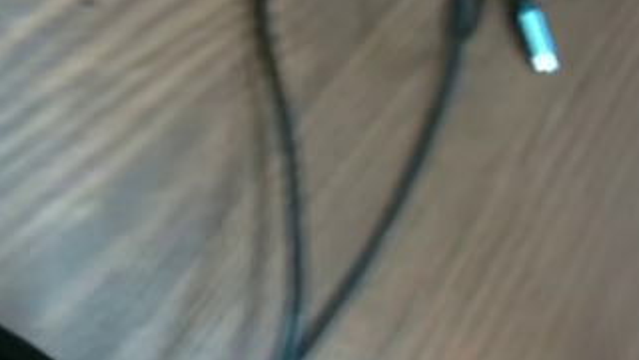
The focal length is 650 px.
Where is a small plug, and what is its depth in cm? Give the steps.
Location: (534, 29)
Opposite edges: (527, 5), (549, 73)
Size in pixels = sqrt((549 - 527)^2 + (73 - 5)^2) = 71 px
Actual size ≈ 3.2 cm
Distance from the camera = focal length * actual size / size in pixels = 650 * 3.2 / 71 = 29.3 cm
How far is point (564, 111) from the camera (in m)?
0.299
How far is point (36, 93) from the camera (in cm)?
18.8
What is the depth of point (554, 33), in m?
0.301
